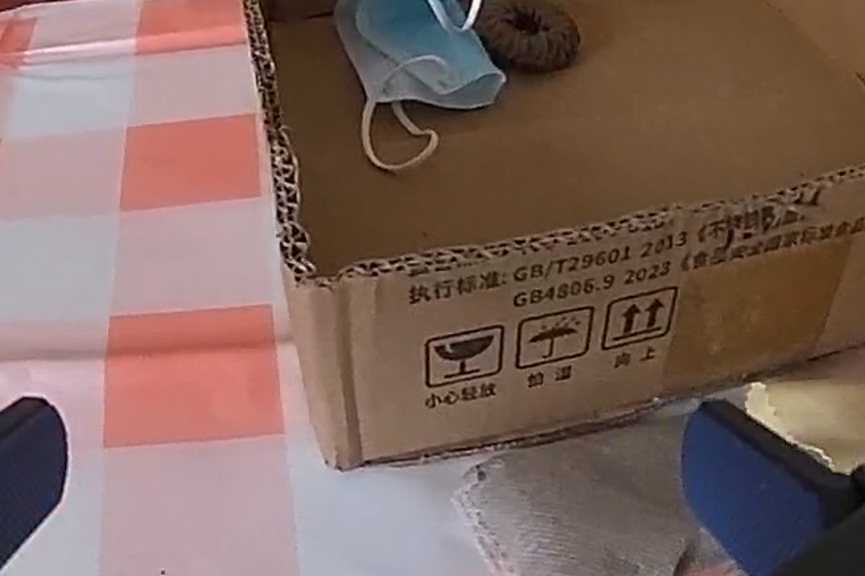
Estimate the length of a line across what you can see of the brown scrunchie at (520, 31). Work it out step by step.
Actual span ≈ 4.3 cm
Edges: (477, 35), (579, 35)
Span in the image = 579 − 477 = 102 px
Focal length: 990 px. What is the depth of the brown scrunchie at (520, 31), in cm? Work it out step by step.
Depth = focal length × actual span ÷ span in the image = 990 × 4.3 ÷ 102 = 41.7 cm
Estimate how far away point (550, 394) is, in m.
0.260
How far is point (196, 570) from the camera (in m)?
0.243
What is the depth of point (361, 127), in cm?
37.4
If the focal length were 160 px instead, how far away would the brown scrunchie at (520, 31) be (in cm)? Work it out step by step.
Depth = focal length × actual span ÷ span in the image = 160 × 4.3 ÷ 102 = 6.7 cm
